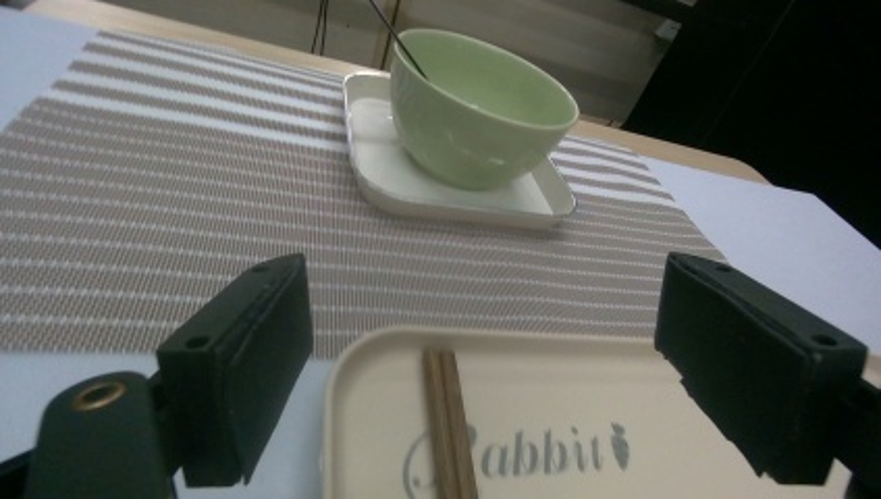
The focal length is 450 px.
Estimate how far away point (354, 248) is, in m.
0.230
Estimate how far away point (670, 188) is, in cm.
41.9
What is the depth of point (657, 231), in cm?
34.9
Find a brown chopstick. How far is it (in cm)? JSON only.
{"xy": [451, 445], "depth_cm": 16.5}
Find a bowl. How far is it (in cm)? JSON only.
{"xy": [485, 117], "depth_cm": 23.2}
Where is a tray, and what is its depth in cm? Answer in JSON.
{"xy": [451, 204], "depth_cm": 26.4}
